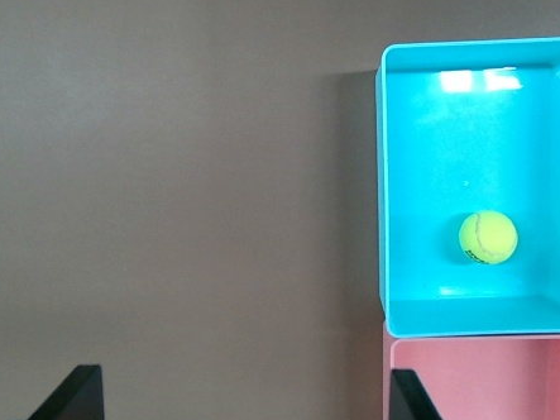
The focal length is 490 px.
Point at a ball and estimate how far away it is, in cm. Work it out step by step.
Location: (488, 239)
Edge pixels: (459, 237), (517, 237)
Apparent size = 517 - 459 = 58 px
True size ≈ 6.7 cm
Distance = focal length * true size / apparent size = 490 * 6.7 / 58 = 56.6 cm
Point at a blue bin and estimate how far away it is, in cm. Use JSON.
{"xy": [386, 187], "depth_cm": 54.6}
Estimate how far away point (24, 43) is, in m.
0.63
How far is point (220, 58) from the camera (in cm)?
62.9
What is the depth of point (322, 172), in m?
0.64
